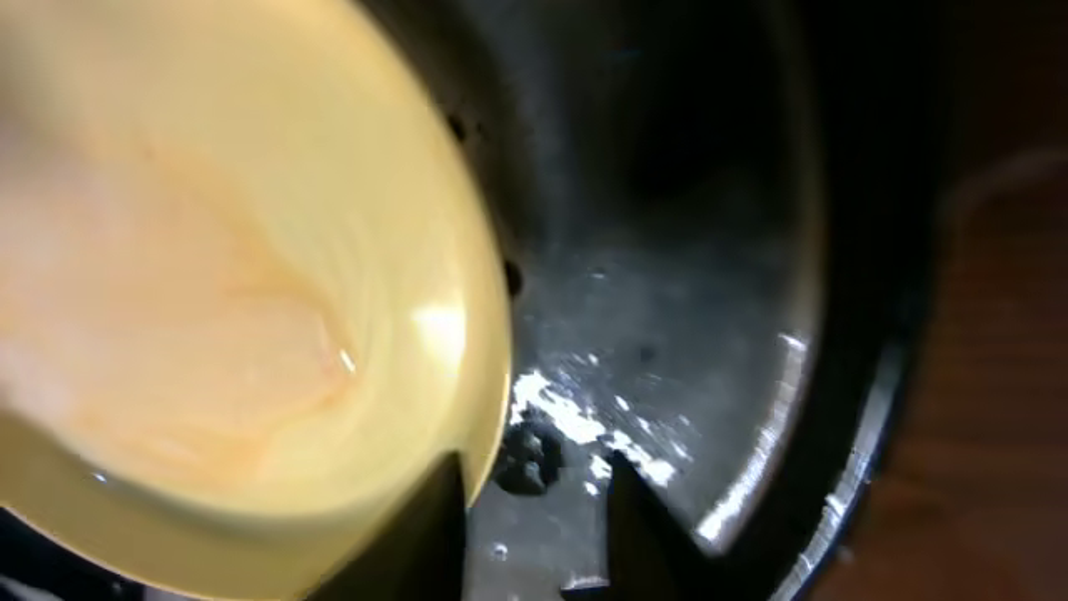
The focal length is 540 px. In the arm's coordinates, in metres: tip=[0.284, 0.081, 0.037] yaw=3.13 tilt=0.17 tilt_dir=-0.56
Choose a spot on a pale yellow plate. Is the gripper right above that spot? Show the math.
Pale yellow plate: pixel (264, 84)
Where the gripper would land: (557, 373)
Error right in the picture ≈ -0.065 m
Error up in the picture ≈ 0.069 m
Picture right, in the arm's axes = (cos(yaw), sin(yaw)) = (cos(3.13), sin(3.13)) = (-1.000, 0.012)
Picture up, in the arm's axes = (-sin(yaw), cos(yaw)) = (-0.012, -1.000)
Move = error right × picture right + error up × picture up = -0.065 × (-1.000, 0.012) + 0.069 × (-0.012, -1.000) = (0.064, -0.070) m
Target = tip + move = (0.284, 0.081) + (0.064, -0.070) = (0.348, 0.011) m
Distance to move = √(0.064² + (-0.070)²) = 0.095 m
Lined up (within 0.02 m)? 0.095 ≥ 0.02, so no
